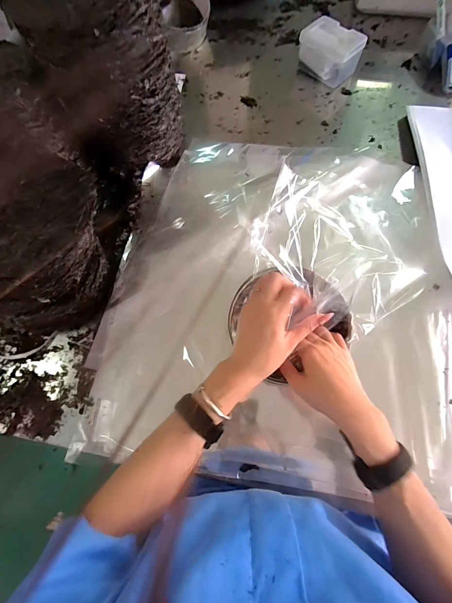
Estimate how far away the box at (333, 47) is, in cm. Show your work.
Opposite edges: (299, 35), (357, 65)
Real size ≈ 14.9 cm
Size in the image = √((357 - 299)² + (65 - 35)²) = 65 px
Focal length ≈ 290 px
Distance from the camera = focal length × real size / size in the image = 290 × 14.9 / 65 = 66.5 cm
